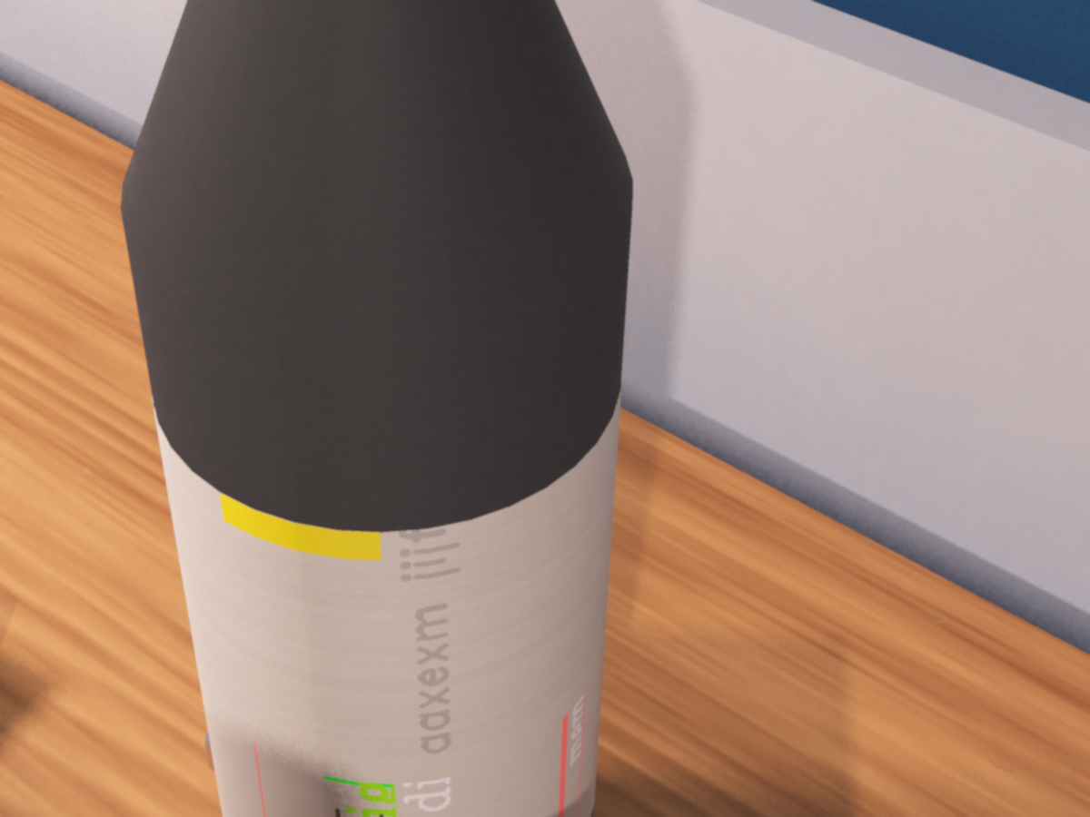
- Distance (the point at <472, 12>, the point at <78, 502>) (centimetres): 28.5
- lens-to-point at <726, 751> distance (centimetres): 41.2
- more remote of the point at <301, 230> and the point at <78, 502>: point at <78, 502>
